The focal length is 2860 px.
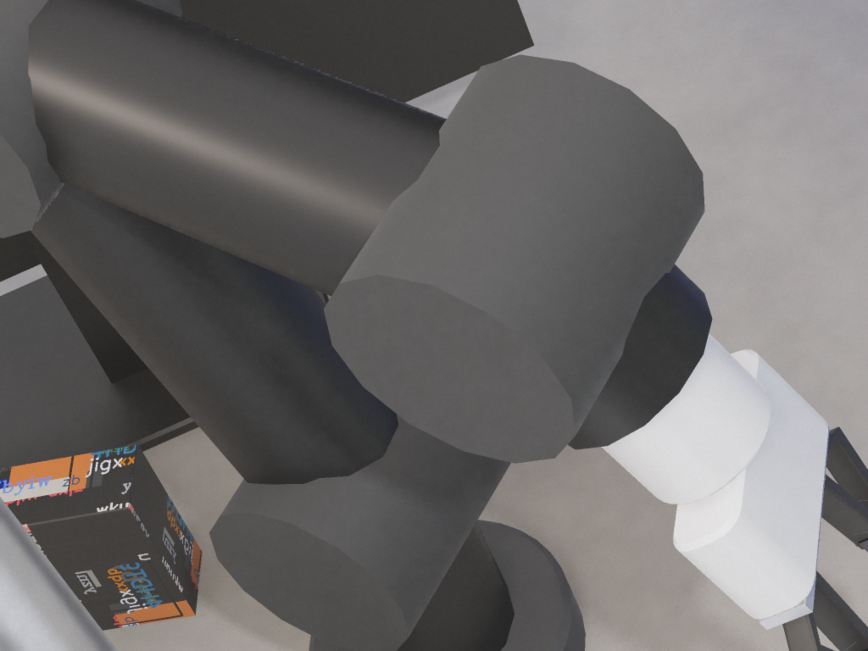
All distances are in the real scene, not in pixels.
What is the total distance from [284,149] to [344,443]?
0.239 metres

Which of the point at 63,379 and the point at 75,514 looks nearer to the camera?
the point at 75,514

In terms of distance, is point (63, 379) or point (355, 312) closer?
point (355, 312)

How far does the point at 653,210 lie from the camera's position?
1.091 metres

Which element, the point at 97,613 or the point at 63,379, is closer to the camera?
the point at 97,613

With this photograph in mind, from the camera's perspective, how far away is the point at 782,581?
1.149 m

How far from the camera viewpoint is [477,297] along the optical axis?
3.416 ft

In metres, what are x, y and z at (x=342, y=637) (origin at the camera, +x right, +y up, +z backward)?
(-0.045, -0.151, -1.385)

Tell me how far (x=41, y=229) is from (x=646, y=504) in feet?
1.372

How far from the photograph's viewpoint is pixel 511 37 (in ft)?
5.373

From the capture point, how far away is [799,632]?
3.824 ft

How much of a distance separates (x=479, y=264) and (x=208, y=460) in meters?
0.617

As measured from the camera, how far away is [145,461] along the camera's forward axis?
60.29 inches

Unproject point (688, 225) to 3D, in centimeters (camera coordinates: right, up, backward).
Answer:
(10.0, 3.9, -111.9)

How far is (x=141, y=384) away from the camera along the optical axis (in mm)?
1683

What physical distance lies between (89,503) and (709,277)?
375 mm

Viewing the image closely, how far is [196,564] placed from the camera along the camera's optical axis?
158.0cm

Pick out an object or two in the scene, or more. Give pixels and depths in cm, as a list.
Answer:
- box (109, 534): 151.3 cm
